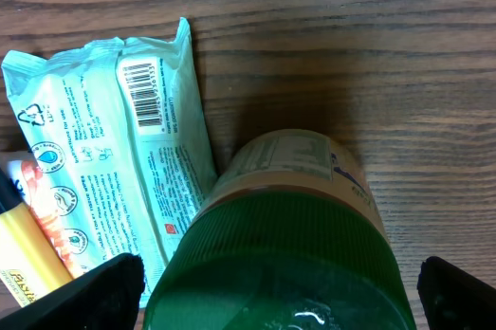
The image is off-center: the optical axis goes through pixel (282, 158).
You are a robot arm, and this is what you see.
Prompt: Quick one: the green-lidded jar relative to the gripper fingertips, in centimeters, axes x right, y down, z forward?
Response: (0.0, -1.4, -3.5)

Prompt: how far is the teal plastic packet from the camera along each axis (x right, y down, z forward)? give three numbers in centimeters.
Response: (-6.9, -2.3, 12.0)

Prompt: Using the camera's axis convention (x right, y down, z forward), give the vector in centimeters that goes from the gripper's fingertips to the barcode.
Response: (-5.4, -6.7, 2.2)

